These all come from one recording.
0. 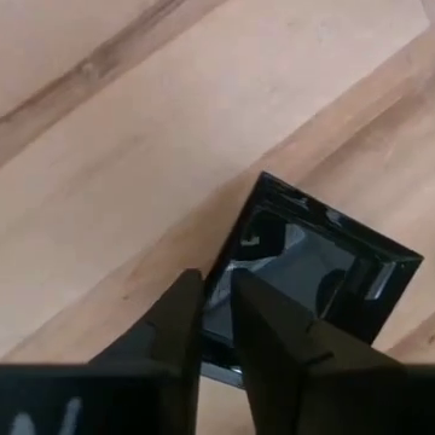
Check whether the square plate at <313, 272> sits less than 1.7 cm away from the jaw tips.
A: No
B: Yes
A

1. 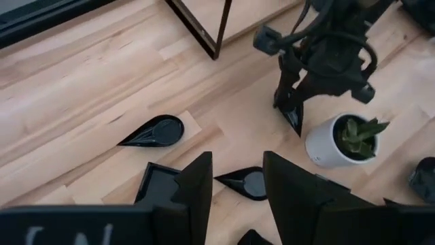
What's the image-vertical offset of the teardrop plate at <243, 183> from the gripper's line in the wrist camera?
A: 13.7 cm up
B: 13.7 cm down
B

